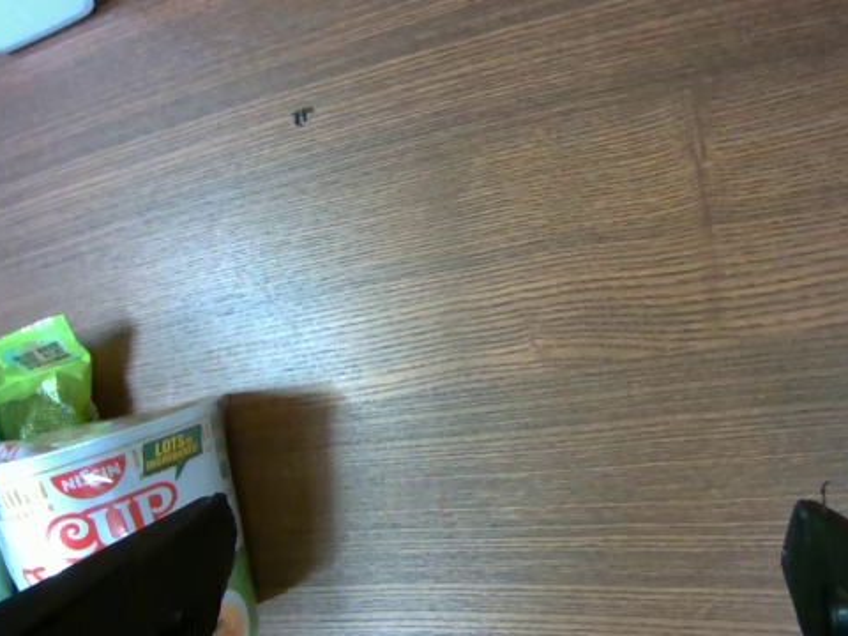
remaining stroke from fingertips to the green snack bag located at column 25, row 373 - 17.2 centimetres
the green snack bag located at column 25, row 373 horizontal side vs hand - left
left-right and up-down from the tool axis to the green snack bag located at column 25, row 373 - left: 24.2 centimetres and down: 7.2 centimetres
